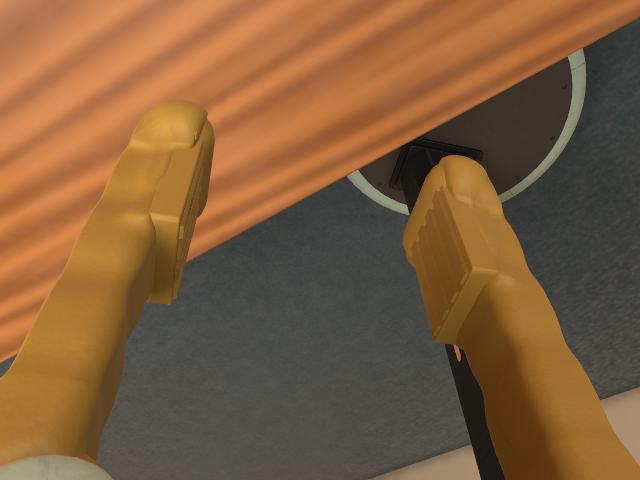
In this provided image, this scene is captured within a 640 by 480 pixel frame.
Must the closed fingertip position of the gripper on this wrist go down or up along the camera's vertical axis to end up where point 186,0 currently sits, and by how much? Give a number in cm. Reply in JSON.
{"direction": "up", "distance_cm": 8.9}

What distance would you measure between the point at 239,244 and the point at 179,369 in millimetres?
500

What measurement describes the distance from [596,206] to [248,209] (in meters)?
1.180

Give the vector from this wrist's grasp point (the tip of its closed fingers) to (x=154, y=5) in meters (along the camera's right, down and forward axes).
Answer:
(-0.069, -0.087, 0.099)

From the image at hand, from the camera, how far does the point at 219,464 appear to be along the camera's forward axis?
1892mm

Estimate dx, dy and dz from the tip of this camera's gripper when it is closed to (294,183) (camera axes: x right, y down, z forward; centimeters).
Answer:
(-1.2, -1.7, 15.6)

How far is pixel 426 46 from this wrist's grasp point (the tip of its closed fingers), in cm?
14.4

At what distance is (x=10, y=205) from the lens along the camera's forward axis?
29.5 cm

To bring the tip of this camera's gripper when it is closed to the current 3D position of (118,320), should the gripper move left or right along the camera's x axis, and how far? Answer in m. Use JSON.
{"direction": "left", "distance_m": 0.028}

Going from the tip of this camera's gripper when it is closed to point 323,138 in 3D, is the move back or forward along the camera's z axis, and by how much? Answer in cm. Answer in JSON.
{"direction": "forward", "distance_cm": 14.0}

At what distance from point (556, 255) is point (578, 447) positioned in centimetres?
138.8

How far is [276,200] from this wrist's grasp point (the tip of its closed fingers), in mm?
164

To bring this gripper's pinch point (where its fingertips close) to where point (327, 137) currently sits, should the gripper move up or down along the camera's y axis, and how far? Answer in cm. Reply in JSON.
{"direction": "up", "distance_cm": 3.8}

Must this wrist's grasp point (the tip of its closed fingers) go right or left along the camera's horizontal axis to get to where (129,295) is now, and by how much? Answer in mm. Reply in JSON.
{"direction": "left", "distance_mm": 29}

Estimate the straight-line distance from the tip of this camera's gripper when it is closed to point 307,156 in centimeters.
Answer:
14.9

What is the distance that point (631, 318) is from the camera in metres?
1.500

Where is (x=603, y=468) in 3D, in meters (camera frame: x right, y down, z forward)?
(0.039, 0.031, 0.076)

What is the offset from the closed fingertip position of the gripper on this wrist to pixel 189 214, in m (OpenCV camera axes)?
(-0.024, 0.008, -0.031)

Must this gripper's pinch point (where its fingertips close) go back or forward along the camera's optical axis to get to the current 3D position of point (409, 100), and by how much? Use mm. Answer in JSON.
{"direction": "forward", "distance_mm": 129}

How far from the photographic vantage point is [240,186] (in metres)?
0.291
